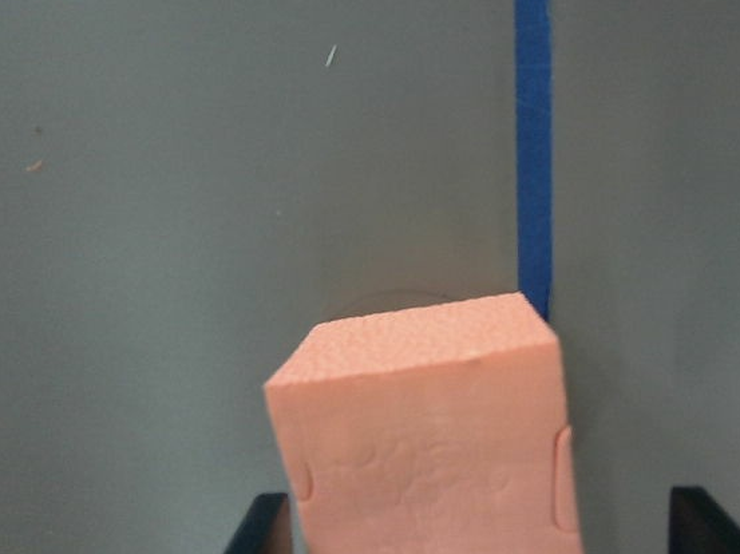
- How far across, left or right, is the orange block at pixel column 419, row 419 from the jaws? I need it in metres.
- 0.014m left
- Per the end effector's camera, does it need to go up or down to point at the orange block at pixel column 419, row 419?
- up
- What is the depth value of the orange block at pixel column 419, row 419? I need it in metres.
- 0.123m
